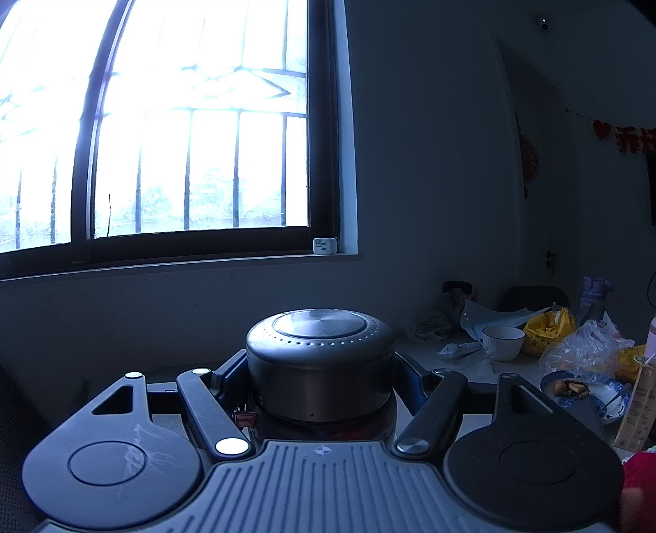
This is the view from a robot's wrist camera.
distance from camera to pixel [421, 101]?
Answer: 0.864 m.
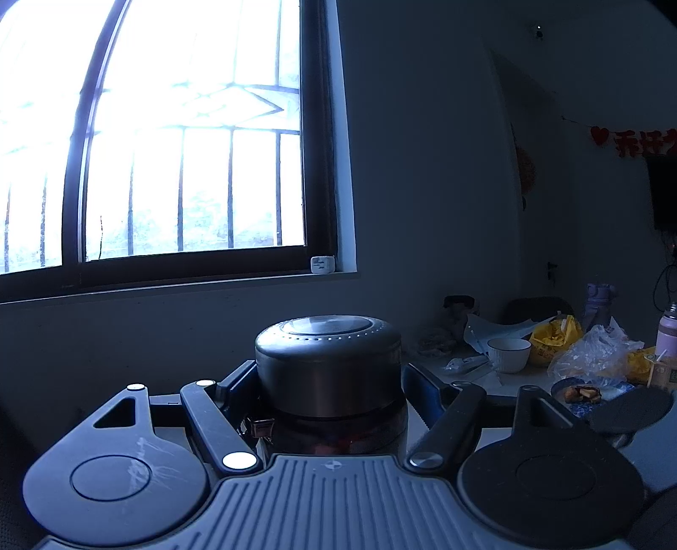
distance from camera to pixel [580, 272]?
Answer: 1.638 m.
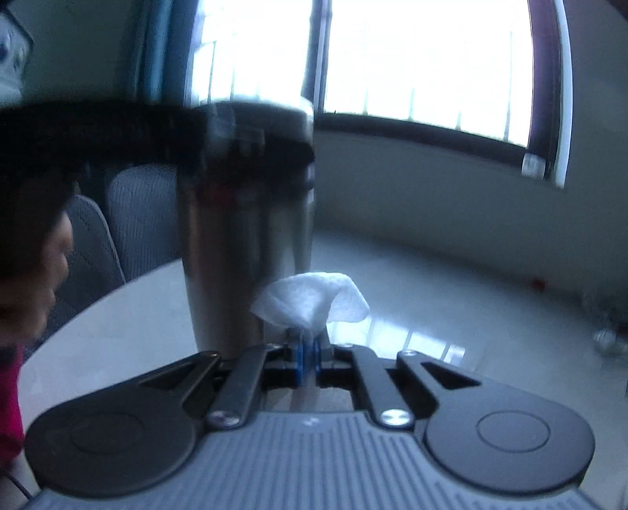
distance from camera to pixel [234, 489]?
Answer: 0.038 m.
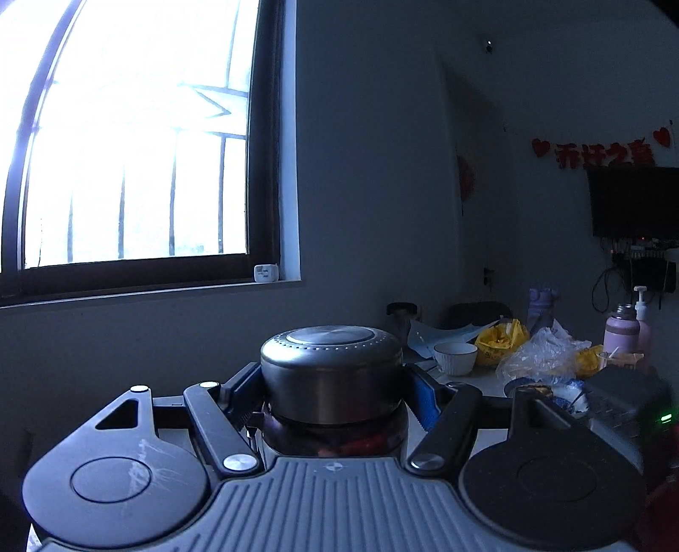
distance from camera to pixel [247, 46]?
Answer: 0.805 m.
